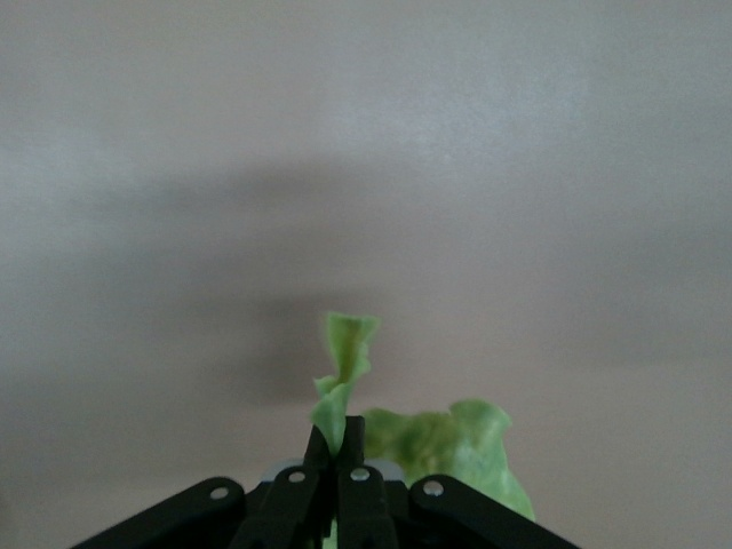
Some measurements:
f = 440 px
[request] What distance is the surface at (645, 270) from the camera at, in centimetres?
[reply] From the lens, the surface at (645, 270) is about 38.2 cm away.
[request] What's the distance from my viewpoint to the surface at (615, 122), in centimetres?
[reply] The distance from the camera to the surface at (615, 122) is 35.1 cm.
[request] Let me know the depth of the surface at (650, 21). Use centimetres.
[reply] From where the picture was taken, the surface at (650, 21) is about 33.2 cm away.
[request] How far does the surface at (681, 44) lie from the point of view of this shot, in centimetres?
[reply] From the lens, the surface at (681, 44) is about 33.5 cm away.
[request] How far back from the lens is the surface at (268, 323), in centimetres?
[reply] The camera depth at the surface at (268, 323) is 39.8 cm.
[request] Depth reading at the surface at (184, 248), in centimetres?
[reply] The estimated depth of the surface at (184, 248) from the camera is 38.1 cm.
